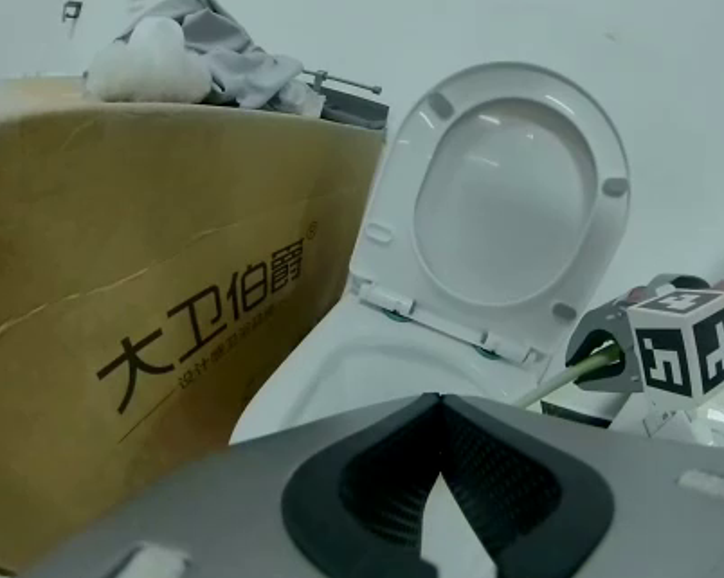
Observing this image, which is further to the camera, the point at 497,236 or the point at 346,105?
the point at 346,105

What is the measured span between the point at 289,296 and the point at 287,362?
17.6cm

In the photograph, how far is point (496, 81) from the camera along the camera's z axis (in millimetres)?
259

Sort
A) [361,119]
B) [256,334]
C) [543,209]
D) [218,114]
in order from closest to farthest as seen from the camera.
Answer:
[218,114] < [543,209] < [256,334] < [361,119]

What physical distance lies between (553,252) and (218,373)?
49.7cm

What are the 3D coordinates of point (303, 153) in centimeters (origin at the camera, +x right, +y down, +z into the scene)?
(-8.3, -17.6, 34.4)

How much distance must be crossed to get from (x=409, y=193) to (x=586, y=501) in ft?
1.18

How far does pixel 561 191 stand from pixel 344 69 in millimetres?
527

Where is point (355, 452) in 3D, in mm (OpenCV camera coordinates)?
(-3, 45, 71)

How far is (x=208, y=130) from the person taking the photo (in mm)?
203

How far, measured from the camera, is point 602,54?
284 millimetres

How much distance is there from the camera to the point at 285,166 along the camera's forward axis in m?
0.33

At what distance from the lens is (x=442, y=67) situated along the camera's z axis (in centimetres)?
43.3

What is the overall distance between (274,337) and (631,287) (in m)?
0.80

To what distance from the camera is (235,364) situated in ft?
1.34

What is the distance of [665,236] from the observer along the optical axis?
371 mm

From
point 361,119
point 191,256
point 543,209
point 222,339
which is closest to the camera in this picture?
point 191,256

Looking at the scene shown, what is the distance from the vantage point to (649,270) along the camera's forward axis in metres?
0.42

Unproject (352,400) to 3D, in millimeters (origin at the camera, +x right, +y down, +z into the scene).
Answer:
(-20, 172, 416)

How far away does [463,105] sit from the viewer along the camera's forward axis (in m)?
0.28

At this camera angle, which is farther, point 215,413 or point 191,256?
point 215,413

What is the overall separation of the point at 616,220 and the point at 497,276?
18.7 centimetres

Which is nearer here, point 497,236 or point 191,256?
point 191,256
